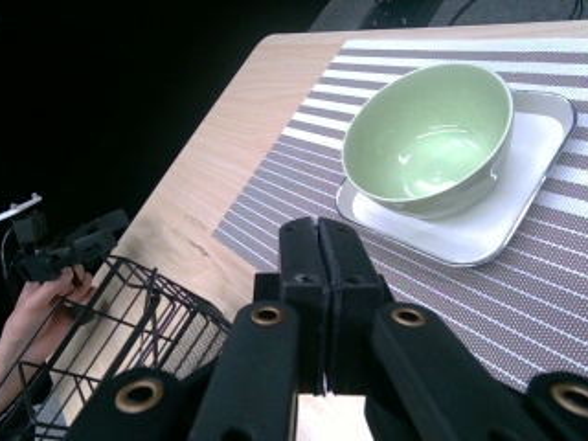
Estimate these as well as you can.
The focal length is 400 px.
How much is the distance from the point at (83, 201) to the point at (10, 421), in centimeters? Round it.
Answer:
78cm
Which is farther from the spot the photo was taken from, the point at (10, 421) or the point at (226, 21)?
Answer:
The point at (226, 21)
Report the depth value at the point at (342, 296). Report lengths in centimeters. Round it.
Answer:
8cm
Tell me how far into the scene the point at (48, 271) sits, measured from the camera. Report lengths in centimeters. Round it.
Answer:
41cm
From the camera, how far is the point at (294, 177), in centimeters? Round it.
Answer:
44cm
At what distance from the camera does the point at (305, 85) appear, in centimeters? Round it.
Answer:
51cm
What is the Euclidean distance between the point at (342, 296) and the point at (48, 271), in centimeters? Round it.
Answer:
44cm
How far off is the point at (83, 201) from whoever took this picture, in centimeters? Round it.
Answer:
112cm
